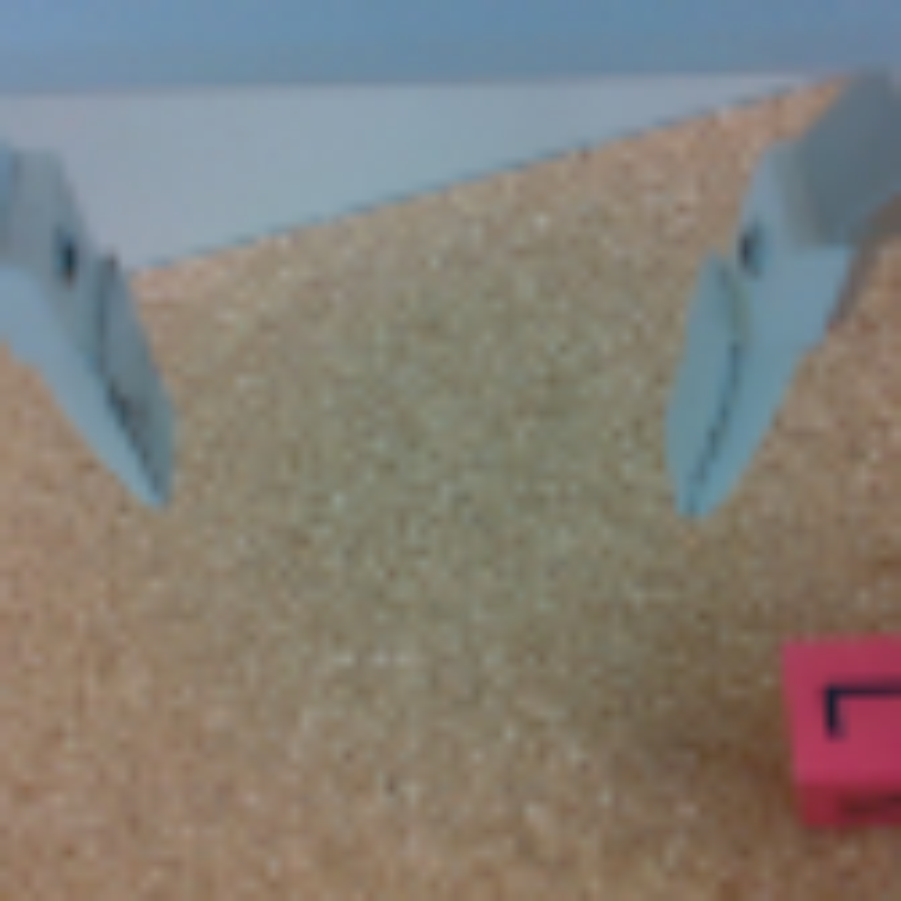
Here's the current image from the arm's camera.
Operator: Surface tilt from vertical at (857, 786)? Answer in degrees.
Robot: 3 deg
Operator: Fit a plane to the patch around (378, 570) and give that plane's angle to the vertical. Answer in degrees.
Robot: 90 deg
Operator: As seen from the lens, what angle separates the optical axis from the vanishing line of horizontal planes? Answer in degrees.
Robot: 53 deg
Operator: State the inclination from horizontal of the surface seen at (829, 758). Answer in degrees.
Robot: 5 deg
